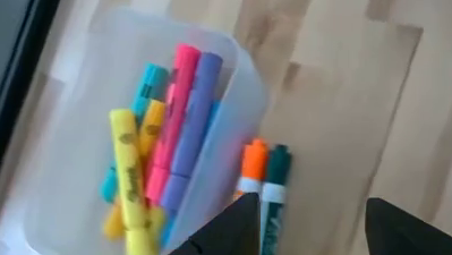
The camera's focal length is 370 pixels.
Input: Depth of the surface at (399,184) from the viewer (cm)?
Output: The camera is 22.8 cm from the surface at (399,184).
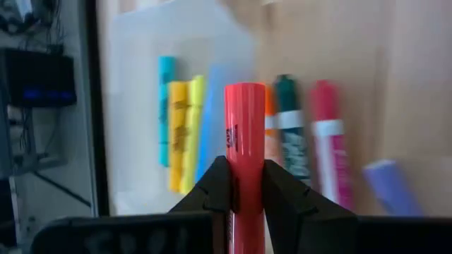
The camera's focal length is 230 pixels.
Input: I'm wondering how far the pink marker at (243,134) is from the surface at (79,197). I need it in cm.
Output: Close to 301.7 cm.
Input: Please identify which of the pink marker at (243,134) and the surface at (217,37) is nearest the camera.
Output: The pink marker at (243,134) is the nearer one.
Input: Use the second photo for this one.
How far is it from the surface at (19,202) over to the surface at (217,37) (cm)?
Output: My estimate is 482.2 cm.
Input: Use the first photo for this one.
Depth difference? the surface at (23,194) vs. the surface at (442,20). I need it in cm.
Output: Around 16.4 cm, I think.
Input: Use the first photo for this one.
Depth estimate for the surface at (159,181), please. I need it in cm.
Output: It's about 27.5 cm away.
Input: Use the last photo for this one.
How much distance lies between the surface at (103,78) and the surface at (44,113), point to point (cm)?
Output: My estimate is 293.6 cm.
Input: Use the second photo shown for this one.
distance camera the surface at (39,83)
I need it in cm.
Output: Depth: 212.0 cm.
